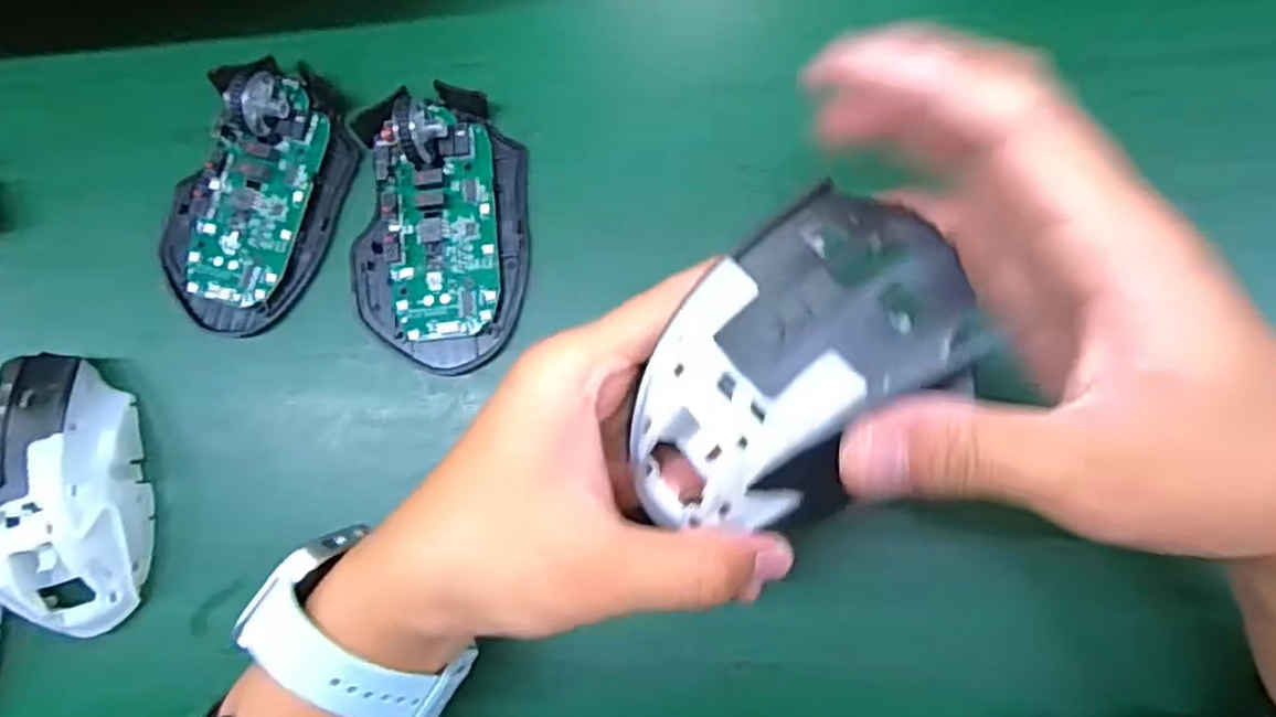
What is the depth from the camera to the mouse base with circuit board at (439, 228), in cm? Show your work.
Opposite edges: (441, 81), (437, 374)
Actual size parallel to the image plane ≈ 11.8 cm
Apparent size = √((441 − 437)² + (374 − 81)²) = 293 px
Focal length ≈ 750 px
Distance from the camera = focal length × actual size ÷ apparent size = 750 × 11.8 ÷ 293 = 30.2 cm
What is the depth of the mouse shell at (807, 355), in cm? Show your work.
Opposite edges: (644, 513), (946, 239)
Actual size parallel to the image plane ≈ 11.8 cm
Apparent size = √((946 − 644)² + (513 − 239)²) = 408 px
Distance from the camera = focal length × actual size ÷ apparent size = 750 × 11.8 ÷ 408 = 21.7 cm
